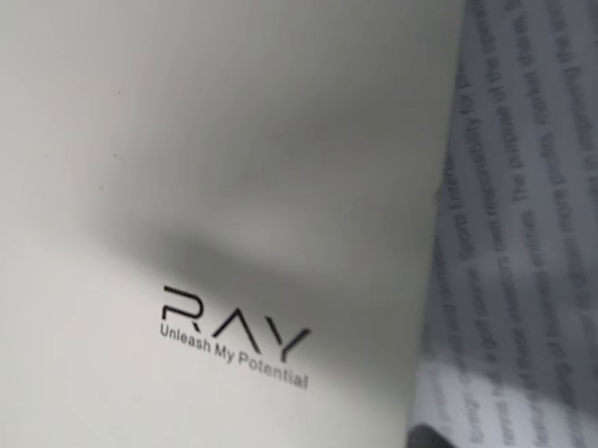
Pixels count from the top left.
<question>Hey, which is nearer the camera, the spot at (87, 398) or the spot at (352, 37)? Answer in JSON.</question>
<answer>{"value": "spot at (352, 37)"}</answer>
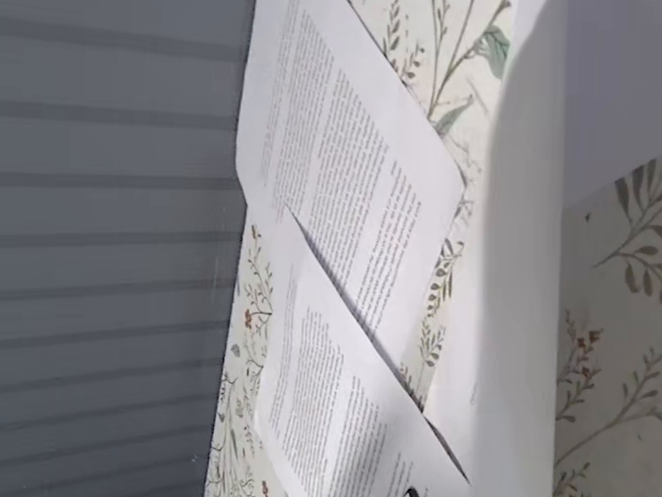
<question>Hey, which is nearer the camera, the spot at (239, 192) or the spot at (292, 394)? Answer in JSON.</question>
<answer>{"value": "spot at (292, 394)"}</answer>
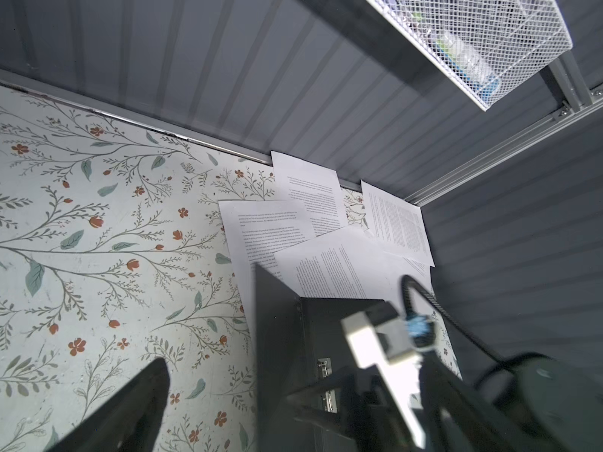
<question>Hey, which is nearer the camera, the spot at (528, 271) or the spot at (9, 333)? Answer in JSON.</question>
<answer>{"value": "spot at (9, 333)"}</answer>
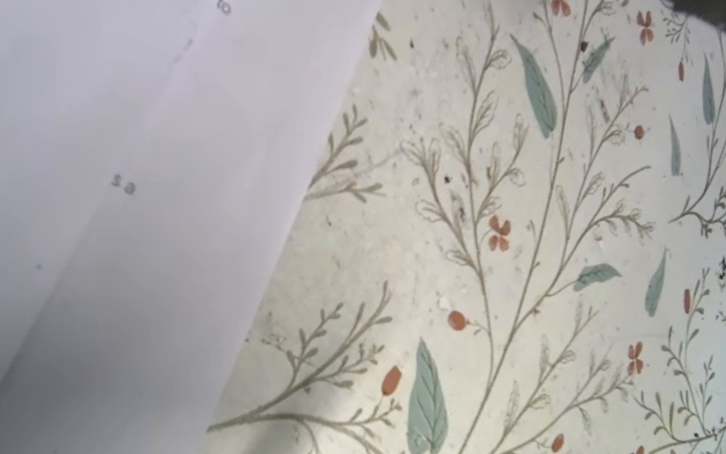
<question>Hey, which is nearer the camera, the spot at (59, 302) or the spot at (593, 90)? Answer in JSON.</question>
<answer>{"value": "spot at (59, 302)"}</answer>
